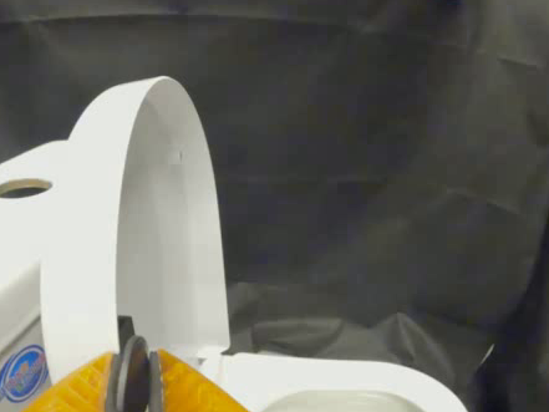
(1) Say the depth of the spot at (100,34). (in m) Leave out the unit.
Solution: 0.723
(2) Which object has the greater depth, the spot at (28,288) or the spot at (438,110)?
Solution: spot at (438,110)
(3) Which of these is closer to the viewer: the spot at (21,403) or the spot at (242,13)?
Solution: spot at (21,403)
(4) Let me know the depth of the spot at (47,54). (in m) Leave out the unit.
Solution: 0.721
